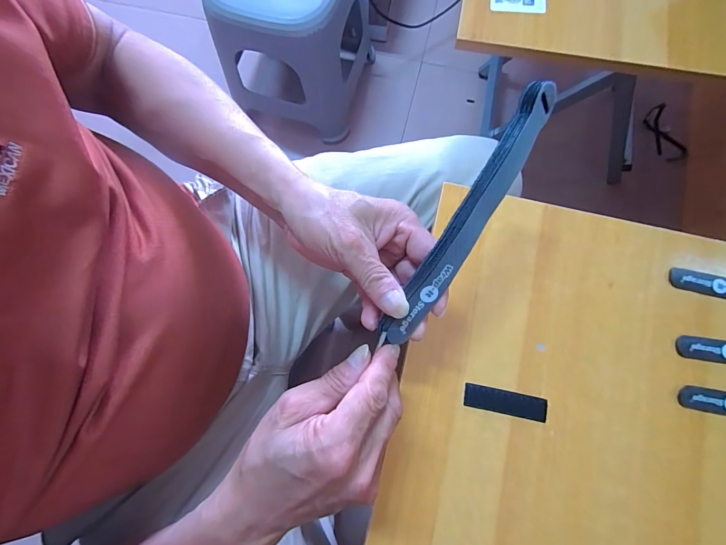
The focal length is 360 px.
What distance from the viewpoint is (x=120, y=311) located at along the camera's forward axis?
23.7 centimetres

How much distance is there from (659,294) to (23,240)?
47.0 centimetres

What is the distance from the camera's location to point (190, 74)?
1.004 ft

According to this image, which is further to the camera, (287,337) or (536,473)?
(287,337)

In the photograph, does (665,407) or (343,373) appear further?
(665,407)

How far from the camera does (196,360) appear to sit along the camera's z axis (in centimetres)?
28.7

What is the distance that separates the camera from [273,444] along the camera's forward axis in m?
0.214

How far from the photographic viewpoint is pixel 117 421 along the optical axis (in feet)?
0.783

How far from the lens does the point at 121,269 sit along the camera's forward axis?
24.0 centimetres

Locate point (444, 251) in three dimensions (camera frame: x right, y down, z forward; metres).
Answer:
(0.054, -0.014, 0.236)

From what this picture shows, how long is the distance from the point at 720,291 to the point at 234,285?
43.8 cm

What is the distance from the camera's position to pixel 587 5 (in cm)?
55.8

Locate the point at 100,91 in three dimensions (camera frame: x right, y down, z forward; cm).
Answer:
(-21.7, -14.9, 29.5)

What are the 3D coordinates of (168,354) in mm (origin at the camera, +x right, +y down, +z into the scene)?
(-144, 61, 264)

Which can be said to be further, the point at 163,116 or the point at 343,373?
the point at 163,116

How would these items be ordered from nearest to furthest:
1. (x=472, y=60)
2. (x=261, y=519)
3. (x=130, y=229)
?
(x=261, y=519) < (x=130, y=229) < (x=472, y=60)

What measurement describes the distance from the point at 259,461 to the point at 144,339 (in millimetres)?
119

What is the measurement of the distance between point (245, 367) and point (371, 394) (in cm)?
18.9

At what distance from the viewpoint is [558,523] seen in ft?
0.921

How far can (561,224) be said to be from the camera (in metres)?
0.335

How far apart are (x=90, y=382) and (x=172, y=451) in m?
0.112

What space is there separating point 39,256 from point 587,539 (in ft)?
1.387

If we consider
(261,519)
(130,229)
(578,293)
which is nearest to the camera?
(261,519)
